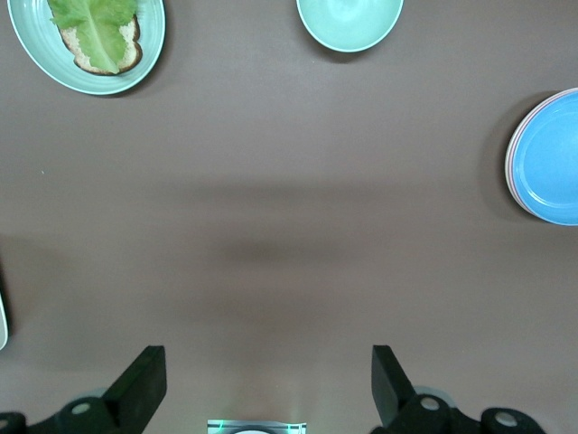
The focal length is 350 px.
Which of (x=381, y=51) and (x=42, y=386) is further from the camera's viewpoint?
(x=42, y=386)

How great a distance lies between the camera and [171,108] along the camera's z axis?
0.51 metres

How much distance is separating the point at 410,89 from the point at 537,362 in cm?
55.8

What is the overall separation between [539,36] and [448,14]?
136mm

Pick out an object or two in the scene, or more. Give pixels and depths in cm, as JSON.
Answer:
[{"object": "blue plate", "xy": [546, 158], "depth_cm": 53.3}]

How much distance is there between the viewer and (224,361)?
63.8 centimetres

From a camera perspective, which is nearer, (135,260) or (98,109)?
(98,109)

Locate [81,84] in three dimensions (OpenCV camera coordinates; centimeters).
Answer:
(-29.7, -19.3, 49.0)

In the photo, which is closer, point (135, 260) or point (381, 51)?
point (381, 51)

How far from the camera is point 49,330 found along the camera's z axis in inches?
24.25

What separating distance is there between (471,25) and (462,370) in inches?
22.94

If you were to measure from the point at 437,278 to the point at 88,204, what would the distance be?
1.927ft

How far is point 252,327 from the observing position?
61.8cm

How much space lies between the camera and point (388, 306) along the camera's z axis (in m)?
0.61

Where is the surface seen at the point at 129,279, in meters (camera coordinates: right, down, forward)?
(-0.275, 0.100, 0.590)

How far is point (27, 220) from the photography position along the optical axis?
21.97 inches

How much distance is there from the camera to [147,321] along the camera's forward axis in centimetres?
61.3

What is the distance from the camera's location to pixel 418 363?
64.6 centimetres
